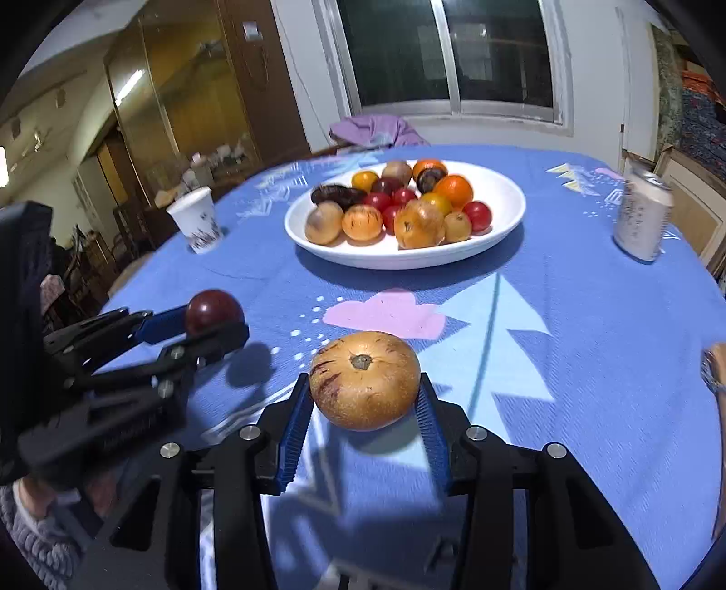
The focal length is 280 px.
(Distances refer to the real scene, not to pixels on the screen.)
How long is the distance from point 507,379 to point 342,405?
10.4cm

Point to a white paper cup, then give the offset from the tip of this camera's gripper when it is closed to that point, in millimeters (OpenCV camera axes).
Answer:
[198, 220], offset (-238, -163, 203)

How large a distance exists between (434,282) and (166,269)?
15.37 inches

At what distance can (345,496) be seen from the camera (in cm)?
11.9

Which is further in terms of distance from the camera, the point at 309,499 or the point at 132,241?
the point at 132,241

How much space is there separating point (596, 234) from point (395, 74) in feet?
4.660

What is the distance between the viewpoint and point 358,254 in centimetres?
19.9

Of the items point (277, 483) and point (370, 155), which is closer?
point (277, 483)

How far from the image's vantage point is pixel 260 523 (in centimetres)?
4.9

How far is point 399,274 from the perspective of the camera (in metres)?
0.235

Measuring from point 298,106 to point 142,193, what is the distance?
1.258 m

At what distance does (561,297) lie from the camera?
0.598ft

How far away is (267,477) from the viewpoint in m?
0.064

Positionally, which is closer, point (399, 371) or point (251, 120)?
point (399, 371)

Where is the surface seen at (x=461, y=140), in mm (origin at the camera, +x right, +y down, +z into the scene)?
(470, -826, 1121)

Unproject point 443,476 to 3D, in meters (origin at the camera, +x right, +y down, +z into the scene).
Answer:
(0.022, 0.047, 0.068)

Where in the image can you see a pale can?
(642, 218)

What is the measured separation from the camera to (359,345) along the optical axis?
12.1 centimetres

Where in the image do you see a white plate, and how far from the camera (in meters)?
(399, 260), 0.196 meters

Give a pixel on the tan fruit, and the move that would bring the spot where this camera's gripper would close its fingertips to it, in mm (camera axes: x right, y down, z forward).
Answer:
[365,386], offset (-1, -7, -25)

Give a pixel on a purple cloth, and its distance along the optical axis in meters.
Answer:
(377,130), 0.965 meters

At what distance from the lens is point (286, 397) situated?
6.70 inches

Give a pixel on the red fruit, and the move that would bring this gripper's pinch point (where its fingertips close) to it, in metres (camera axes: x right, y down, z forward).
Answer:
[213, 309], offset (-0.087, -0.037, 0.014)
